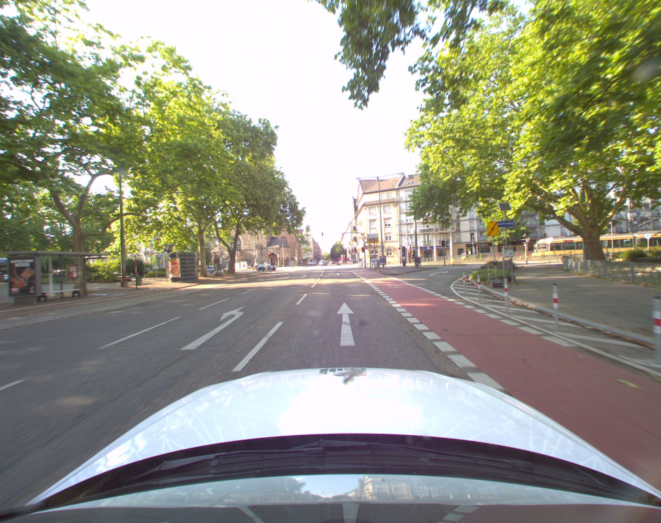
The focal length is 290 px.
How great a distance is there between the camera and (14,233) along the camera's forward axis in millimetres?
51446

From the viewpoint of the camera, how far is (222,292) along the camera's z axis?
1639 cm

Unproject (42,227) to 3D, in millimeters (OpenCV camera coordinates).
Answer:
(-54371, -6366, 56013)

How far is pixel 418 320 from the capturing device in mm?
6969

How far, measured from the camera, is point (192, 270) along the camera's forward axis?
28272 mm

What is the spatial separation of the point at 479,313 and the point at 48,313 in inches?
596

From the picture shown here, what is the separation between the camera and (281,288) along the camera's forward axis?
52.7ft

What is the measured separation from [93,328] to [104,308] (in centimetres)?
587

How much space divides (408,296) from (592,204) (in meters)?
21.6

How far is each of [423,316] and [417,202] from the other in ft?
70.7

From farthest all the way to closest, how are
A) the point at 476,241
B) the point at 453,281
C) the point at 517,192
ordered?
1. the point at 476,241
2. the point at 517,192
3. the point at 453,281

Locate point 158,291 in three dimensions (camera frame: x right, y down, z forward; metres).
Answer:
(-11.81, 2.04, 20.17)

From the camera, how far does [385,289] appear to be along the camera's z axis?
13.6m

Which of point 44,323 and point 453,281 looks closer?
point 44,323

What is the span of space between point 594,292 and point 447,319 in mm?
6445

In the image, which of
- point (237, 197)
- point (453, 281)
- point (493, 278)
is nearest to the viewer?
point (493, 278)

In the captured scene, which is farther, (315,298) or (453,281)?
(453,281)

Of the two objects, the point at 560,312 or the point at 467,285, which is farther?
the point at 467,285

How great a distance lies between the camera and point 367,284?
53.2ft

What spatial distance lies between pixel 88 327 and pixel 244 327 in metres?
4.36

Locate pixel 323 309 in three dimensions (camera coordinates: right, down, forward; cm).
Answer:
(-18, 142, 866)

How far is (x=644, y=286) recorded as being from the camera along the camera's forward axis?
1000 centimetres

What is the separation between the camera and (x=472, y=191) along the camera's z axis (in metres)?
22.6
